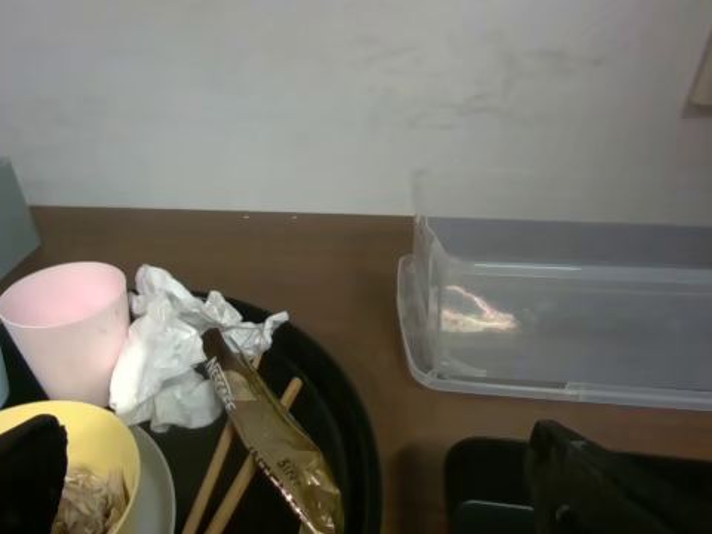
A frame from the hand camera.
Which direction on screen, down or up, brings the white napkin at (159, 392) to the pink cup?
Up.
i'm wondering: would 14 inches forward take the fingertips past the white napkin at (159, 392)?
Yes.
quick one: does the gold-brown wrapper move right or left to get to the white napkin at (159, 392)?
Left.
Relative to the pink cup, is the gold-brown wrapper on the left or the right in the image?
Right.
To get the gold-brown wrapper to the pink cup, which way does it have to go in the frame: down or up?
Up.
